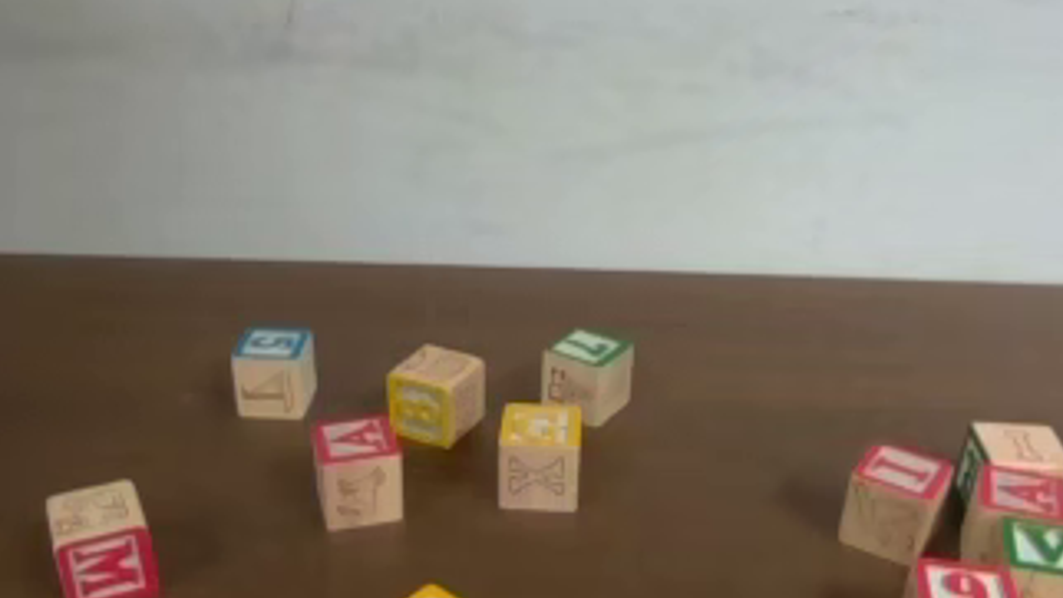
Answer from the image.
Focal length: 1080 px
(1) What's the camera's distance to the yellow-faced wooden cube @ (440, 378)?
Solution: 453 millimetres.
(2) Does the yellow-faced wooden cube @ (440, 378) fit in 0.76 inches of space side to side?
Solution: No.
